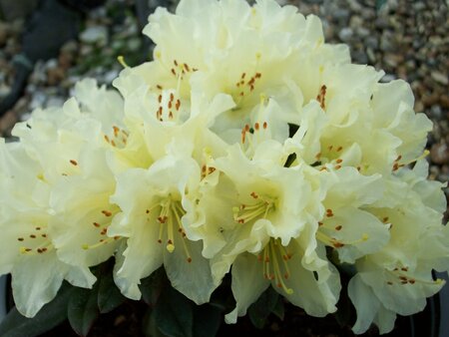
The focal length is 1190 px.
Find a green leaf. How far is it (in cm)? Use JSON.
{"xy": [109, 294], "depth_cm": 51.0}
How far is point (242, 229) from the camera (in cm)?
48.2
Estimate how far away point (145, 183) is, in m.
0.464
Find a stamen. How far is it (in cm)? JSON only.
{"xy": [276, 263], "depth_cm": 49.5}
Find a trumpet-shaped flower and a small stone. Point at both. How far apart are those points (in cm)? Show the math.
Trumpet-shaped flower: pixel (160, 228), depth: about 48.9 cm
Small stone: pixel (94, 35), depth: about 111.8 cm
Gap in the image plane: about 17.7 cm
Depth gap = 111.8 - 48.9 = 62.9 cm
Distance = sqrt(gap in the image plane^2 + depth gap^2) = sqrt(17.7^2 + 62.9^2) = 65.3 cm
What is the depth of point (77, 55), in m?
1.102
